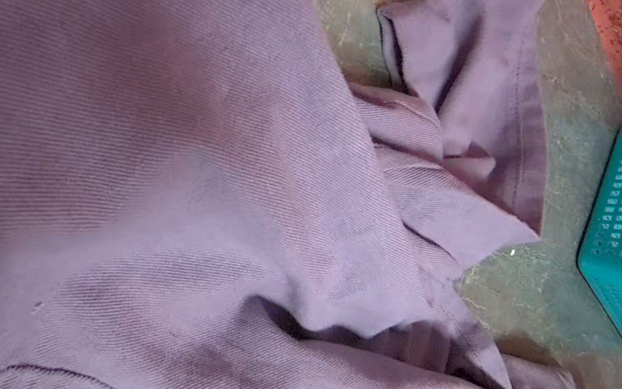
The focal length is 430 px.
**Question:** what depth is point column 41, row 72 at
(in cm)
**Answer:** 12.7

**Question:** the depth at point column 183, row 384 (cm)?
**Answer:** 20.2

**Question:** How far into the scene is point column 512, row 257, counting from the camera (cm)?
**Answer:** 49.2

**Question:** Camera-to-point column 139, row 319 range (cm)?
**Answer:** 18.1

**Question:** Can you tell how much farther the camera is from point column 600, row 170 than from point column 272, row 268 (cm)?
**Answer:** 41.6

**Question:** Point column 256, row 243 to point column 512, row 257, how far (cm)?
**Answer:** 37.6

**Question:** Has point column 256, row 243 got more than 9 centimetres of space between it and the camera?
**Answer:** yes

